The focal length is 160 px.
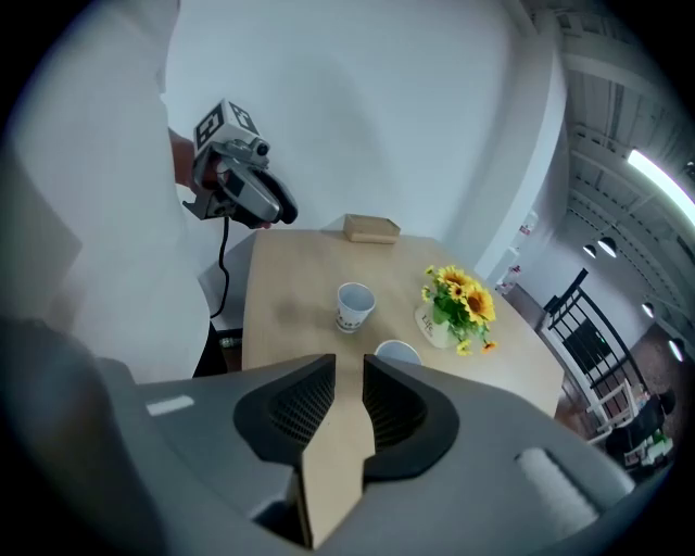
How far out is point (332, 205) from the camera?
0.661 metres

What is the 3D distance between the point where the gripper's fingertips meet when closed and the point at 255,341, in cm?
25.2

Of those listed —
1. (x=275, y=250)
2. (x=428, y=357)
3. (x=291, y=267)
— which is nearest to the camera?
(x=428, y=357)

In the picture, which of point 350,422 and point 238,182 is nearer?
point 238,182

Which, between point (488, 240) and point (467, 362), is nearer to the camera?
point (467, 362)

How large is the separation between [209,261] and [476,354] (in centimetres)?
101.4

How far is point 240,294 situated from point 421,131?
3.832 feet

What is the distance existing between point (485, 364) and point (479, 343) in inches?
2.60

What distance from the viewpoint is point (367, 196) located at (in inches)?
26.92

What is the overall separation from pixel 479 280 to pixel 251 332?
0.907 metres

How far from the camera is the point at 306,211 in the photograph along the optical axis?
0.636 metres

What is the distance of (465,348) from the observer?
10.87 inches

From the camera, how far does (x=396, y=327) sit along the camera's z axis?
0.378 metres

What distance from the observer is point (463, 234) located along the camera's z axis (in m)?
1.033

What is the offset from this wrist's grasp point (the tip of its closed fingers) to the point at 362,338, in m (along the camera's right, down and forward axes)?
(0.035, 0.083, 0.231)

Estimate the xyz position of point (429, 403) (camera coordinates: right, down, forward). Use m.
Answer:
(0.031, 0.049, 0.049)

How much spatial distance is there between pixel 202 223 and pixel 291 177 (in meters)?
0.389

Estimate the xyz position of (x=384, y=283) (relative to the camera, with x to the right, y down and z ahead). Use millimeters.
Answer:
(111, 29, 501)

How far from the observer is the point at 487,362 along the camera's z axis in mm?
333

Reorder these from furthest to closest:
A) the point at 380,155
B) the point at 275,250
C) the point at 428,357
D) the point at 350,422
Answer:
the point at 380,155 > the point at 275,250 > the point at 428,357 > the point at 350,422

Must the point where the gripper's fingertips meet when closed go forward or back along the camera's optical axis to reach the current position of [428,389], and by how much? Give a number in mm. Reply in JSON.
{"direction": "back", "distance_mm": 47}

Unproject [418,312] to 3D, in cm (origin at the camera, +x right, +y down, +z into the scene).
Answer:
(17.9, 9.7, 39.8)

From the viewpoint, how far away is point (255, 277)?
1.318 ft

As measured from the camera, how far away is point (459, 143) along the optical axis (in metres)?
0.636

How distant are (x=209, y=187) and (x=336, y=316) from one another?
33.5 centimetres

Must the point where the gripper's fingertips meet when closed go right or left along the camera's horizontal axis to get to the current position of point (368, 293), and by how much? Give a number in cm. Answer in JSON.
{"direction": "right", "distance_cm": 4.6}

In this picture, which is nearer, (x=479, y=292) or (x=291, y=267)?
(x=479, y=292)
